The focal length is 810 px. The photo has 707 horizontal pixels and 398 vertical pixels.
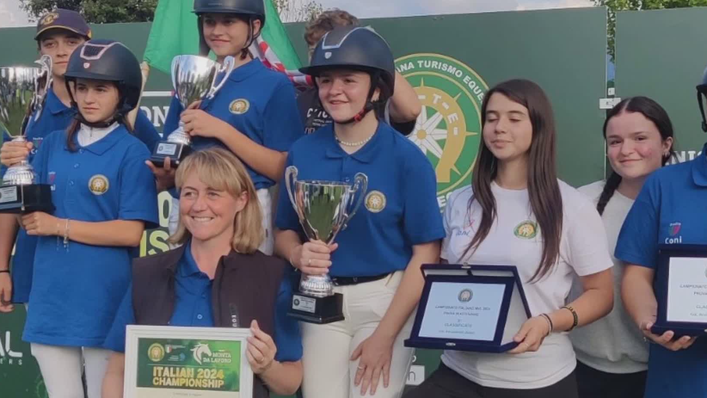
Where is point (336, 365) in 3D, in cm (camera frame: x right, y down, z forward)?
(-6, 62, 302)

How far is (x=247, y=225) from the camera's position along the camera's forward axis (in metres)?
2.85

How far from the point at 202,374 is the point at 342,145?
101 centimetres

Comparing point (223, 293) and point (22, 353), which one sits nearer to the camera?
point (223, 293)

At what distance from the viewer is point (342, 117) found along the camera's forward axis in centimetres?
302

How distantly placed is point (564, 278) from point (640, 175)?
701mm

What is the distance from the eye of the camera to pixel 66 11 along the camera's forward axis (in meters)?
4.22

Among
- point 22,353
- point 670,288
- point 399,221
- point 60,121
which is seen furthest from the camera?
point 22,353

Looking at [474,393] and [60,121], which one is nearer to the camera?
[474,393]

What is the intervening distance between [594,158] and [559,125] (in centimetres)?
28

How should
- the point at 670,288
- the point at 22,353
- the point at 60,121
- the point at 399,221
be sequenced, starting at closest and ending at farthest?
the point at 670,288
the point at 399,221
the point at 60,121
the point at 22,353

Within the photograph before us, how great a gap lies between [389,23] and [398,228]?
224cm

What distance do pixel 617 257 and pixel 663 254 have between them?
304 millimetres

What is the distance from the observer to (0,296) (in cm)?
390

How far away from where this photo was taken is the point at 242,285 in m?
2.78

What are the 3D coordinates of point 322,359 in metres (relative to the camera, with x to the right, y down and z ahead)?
(-0.12, 0.60, 3.02)

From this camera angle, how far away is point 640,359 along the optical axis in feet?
10.5

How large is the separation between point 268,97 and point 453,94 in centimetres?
169

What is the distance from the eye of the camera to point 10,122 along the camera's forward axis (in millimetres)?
3474

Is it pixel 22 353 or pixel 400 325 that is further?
pixel 22 353

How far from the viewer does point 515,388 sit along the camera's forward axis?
8.98ft

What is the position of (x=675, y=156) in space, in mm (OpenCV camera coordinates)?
(1412, -187, 3511)

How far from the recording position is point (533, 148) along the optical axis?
289cm
